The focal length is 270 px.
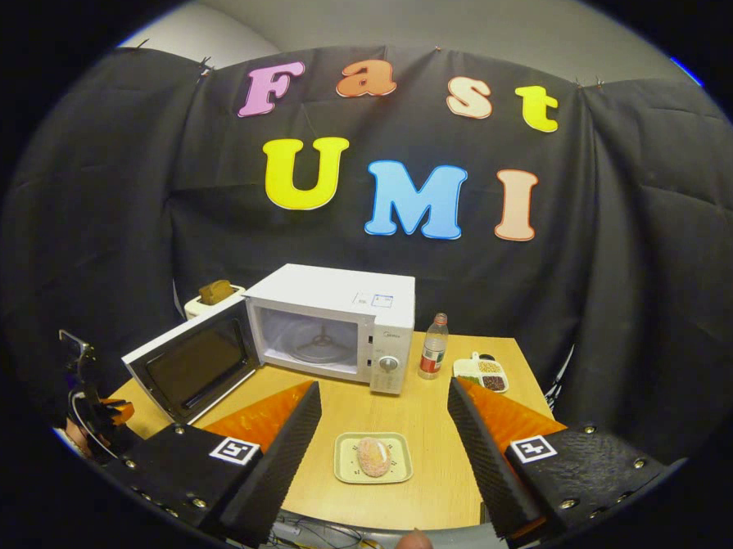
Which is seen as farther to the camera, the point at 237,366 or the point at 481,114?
the point at 481,114

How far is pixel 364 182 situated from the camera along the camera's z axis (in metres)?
0.843

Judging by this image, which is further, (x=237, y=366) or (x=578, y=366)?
(x=578, y=366)

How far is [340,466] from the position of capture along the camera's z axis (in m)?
0.381

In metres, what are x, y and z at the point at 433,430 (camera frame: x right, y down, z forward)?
(0.143, 0.397, 0.477)

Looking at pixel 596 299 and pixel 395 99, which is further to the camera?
pixel 395 99

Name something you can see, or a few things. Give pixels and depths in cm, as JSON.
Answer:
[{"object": "divided snack tray", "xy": [482, 371], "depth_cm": 64.8}, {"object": "small pale plate", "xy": [346, 463], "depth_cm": 39.0}, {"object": "white microwave", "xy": [337, 327], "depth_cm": 78.3}, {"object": "bottle", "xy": [433, 346], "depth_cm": 62.2}, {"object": "wooden tabletop", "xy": [431, 466], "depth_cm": 37.7}]

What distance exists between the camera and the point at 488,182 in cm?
79.1

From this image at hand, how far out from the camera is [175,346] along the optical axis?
39.1 cm

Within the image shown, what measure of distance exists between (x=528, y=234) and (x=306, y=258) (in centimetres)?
81.0

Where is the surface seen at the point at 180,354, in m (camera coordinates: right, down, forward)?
(-0.373, 0.178, 0.404)

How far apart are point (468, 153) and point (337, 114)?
49.9cm

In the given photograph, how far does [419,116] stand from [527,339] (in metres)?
1.043

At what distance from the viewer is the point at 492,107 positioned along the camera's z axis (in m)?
0.727

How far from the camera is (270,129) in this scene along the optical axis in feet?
2.637

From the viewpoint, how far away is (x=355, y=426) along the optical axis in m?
0.493

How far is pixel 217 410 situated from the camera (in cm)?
47.7

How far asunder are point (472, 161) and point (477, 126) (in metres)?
0.174
